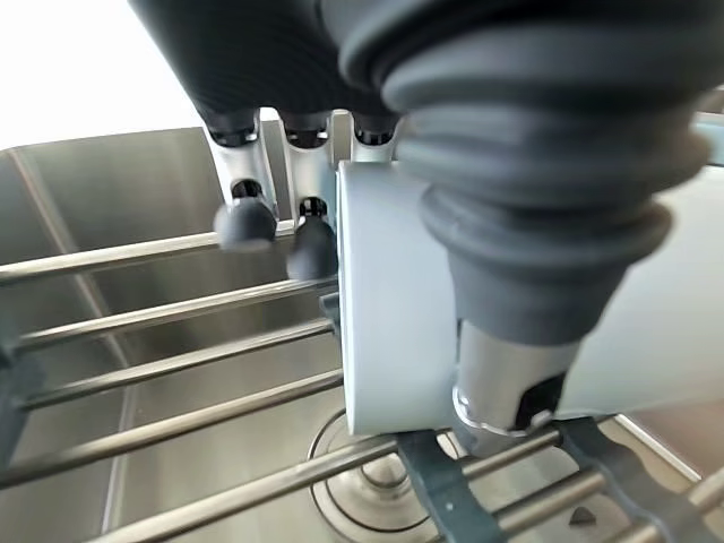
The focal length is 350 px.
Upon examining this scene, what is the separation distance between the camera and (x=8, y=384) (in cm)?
10.1

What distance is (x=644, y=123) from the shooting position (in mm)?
42

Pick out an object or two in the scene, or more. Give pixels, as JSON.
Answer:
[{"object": "cup", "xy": [397, 329]}]

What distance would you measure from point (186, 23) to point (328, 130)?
75 mm

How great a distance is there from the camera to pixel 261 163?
13.3cm

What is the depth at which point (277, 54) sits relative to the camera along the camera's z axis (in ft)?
0.24

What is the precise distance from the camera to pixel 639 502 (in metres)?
0.10

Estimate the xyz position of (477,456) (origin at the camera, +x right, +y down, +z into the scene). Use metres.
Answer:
(0.031, 0.047, 0.102)

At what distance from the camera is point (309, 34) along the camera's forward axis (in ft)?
0.23

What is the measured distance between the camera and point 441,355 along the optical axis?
88 millimetres

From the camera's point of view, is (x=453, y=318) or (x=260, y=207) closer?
(x=453, y=318)

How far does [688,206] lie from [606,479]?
81 millimetres

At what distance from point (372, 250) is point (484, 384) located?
0.04 metres

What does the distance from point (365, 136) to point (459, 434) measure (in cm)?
10.7

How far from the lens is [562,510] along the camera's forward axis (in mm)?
101

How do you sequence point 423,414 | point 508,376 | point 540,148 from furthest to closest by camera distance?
point 423,414, point 508,376, point 540,148

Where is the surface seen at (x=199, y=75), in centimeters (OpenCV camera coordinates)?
(-3.8, -4.8, 7.9)
